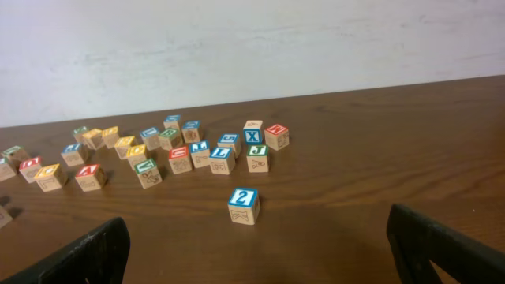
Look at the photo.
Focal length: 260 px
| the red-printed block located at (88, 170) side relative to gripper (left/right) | Left |
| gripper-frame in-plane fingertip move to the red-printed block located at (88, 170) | 25.5 centimeters left, 13.6 centimeters down |
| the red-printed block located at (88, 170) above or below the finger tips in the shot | Above |
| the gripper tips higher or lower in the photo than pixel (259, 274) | Higher |
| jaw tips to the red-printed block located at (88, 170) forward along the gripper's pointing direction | 27.0 centimeters |
